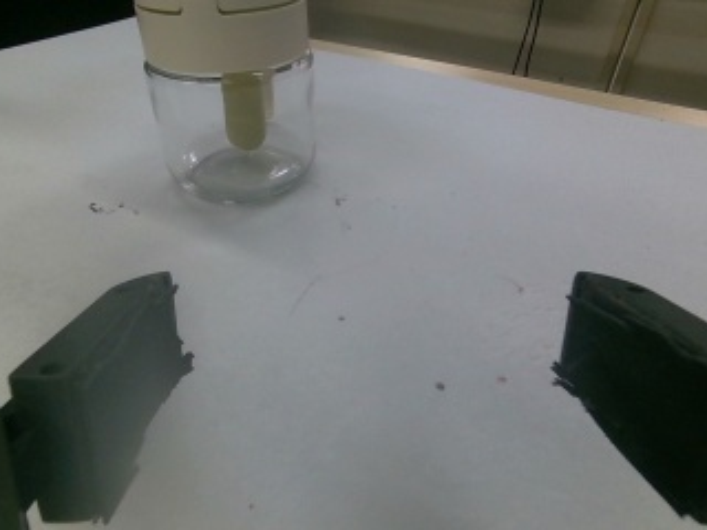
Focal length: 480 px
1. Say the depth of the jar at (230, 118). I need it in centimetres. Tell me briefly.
Relative to the camera, the jar at (230, 118) sits at a depth of 22.1cm.
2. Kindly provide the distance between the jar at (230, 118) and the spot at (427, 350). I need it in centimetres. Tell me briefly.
Going straight from the jar at (230, 118) to the spot at (427, 350) covers 13.7cm.
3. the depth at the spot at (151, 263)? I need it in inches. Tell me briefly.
The spot at (151, 263) is at a depth of 8.5in.
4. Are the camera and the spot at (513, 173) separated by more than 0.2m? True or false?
true
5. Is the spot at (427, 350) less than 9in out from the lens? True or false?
true
